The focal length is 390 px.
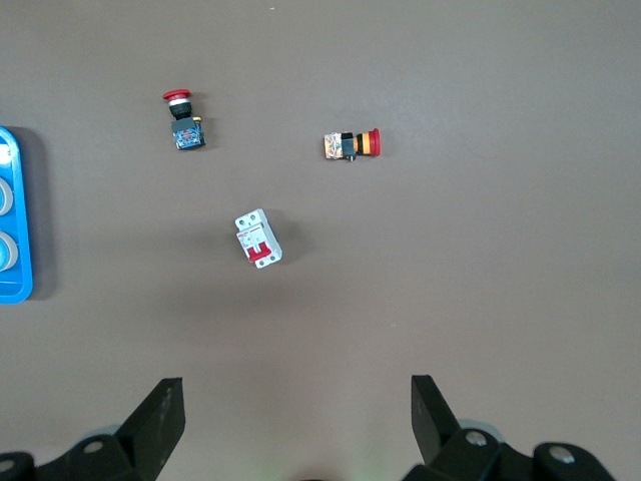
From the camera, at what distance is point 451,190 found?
1.876 feet

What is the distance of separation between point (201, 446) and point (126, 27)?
664 mm

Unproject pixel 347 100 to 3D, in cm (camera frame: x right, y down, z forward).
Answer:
(3.5, -20.1, 55.0)

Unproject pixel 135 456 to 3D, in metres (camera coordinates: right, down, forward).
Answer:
(-0.055, 0.063, 0.113)

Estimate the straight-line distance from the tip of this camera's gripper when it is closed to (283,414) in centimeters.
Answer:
53.5

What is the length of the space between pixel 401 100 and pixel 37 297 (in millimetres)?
639

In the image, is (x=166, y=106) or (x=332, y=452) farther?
(x=332, y=452)

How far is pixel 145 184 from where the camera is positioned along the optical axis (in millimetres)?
576

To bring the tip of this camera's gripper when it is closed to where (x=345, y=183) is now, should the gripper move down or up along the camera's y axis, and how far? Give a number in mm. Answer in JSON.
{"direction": "up", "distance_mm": 146}

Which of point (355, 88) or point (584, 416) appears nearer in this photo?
point (355, 88)

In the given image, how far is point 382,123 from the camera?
556mm

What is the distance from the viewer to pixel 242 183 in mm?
574

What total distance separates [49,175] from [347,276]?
1.552 feet

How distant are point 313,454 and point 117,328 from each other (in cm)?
38.9

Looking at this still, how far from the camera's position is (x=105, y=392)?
2.105 ft

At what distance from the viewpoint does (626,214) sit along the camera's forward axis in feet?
1.884

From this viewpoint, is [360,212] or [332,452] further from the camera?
[332,452]

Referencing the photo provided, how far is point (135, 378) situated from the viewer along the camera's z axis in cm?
63.6

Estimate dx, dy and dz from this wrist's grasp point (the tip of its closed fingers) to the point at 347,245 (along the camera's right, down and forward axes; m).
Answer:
(0.048, -0.055, 0.426)

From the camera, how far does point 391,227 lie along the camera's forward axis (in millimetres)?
583

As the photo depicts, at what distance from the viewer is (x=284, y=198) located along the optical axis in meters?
0.577

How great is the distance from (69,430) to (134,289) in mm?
287

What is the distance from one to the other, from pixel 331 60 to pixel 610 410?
71.2 centimetres

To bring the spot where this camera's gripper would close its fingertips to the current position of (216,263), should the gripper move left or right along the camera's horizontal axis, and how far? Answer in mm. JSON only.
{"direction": "left", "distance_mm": 152}

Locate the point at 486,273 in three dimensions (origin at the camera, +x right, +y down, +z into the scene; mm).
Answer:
(251, 48, 594)
